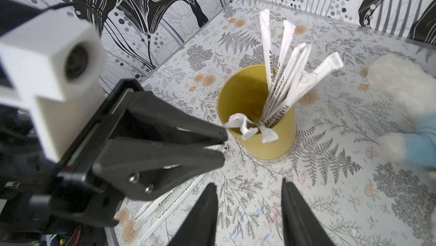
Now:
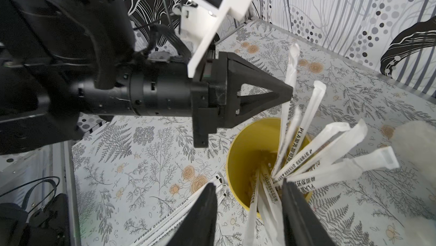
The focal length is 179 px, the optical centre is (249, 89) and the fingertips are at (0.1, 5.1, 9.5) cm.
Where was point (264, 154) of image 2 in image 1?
[254, 105]
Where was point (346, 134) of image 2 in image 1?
[305, 51]
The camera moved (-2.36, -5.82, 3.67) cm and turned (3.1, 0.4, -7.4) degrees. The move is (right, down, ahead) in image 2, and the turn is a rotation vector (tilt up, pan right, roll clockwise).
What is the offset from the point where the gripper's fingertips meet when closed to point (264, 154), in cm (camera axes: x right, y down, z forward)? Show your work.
In image 1: (254, 105)
Lens distortion: small, but non-square pixels can throw off triangulation
Depth by eye ≈ 32.4 cm
Right of the camera ≈ 2.6 cm
Down from the camera ≈ 10.9 cm
Offset = (right, down, depth) - fingertips = (2.6, 10.9, 32.4) - (0.1, 5.1, 9.5) = (2.5, 5.8, 22.9) cm
Between the fingers? no
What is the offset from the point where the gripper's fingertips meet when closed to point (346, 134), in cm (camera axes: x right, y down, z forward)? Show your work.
In image 1: (305, 51)
Lens distortion: small, but non-square pixels can throw off triangulation
Depth by eye ≈ 16.2 cm
Right of the camera ≈ 8.7 cm
Down from the camera ≈ 3.8 cm
Offset = (right, down, depth) - fingertips = (8.7, 3.8, 16.2) - (0.1, 5.1, 9.5) = (8.6, -1.3, 6.7) cm
Between the fingers? no
